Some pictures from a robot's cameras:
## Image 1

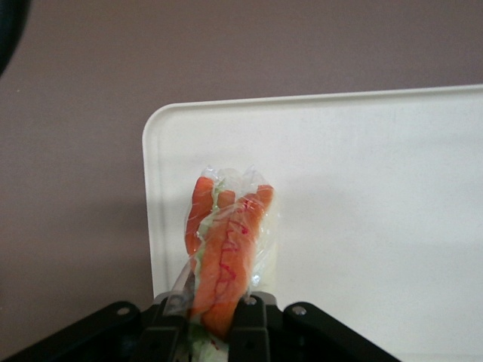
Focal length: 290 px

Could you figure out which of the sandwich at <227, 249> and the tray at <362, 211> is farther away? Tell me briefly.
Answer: The tray, I'd say.
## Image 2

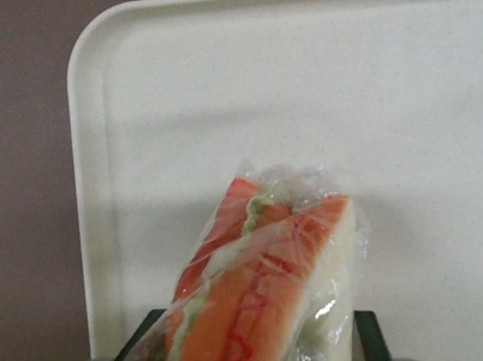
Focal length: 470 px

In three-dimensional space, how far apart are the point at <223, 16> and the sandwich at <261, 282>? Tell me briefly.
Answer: ~122 millimeters
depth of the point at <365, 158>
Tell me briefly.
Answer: Looks like 195 millimeters.
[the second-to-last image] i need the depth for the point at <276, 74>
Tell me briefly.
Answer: It's roughly 271 millimeters from the lens.
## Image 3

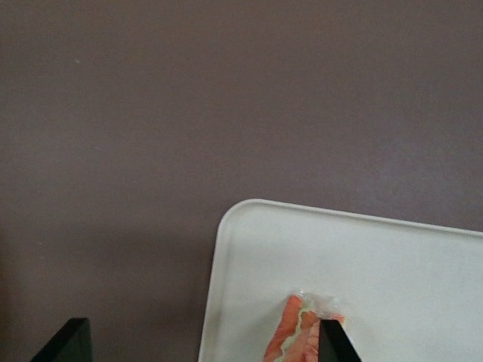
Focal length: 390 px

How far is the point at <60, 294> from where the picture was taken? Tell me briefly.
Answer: Close to 370 millimeters.
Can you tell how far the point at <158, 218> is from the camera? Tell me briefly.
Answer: Around 362 millimeters.
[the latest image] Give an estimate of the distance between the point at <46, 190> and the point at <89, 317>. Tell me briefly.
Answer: ~132 millimeters
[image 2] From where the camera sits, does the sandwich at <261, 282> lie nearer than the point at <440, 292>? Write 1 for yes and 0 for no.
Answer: 1
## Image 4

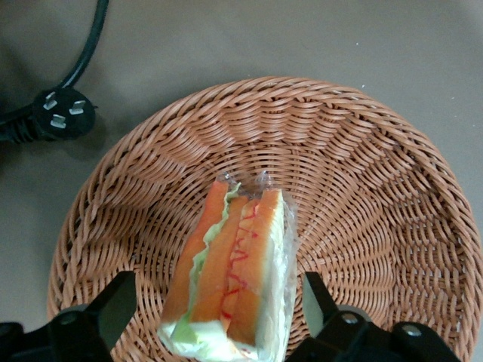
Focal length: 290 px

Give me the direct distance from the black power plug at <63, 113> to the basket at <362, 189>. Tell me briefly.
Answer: Just about 231 millimeters.
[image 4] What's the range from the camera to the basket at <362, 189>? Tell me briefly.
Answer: Somewhere near 239 millimeters.
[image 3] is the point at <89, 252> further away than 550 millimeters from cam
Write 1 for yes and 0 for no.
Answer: 0
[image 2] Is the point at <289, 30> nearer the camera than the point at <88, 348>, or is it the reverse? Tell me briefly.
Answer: That's the point at <289, 30>.
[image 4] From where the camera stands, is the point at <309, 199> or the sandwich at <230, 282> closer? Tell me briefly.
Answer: The closer one is the sandwich at <230, 282>.
